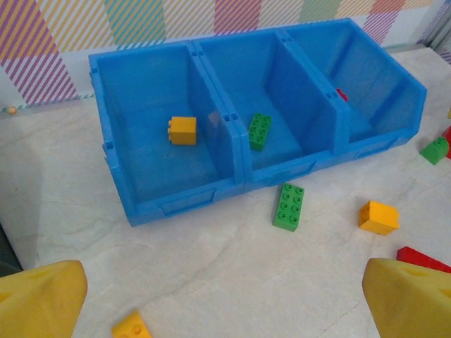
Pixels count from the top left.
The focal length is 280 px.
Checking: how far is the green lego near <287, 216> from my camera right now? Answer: about 38.0 centimeters
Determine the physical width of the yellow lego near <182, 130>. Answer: about 4.4 centimeters
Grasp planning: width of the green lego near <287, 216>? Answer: about 3.2 centimeters
